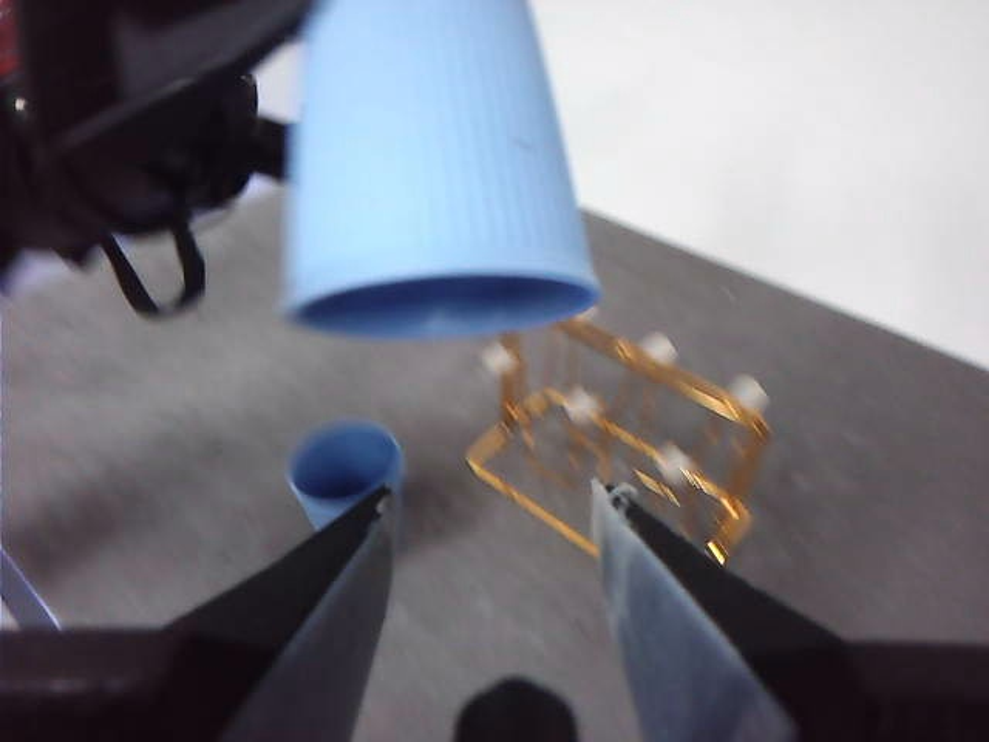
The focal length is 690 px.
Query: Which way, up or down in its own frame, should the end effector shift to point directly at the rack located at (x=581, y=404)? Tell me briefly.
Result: The gripper should go down.
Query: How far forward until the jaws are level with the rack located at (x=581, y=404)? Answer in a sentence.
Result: To be level with the rack located at (x=581, y=404), the gripper must still advance 35.9 centimeters.
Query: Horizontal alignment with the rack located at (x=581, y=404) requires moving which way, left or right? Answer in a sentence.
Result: Horizontally, the rack located at (x=581, y=404) is offset from the gripper to the right.
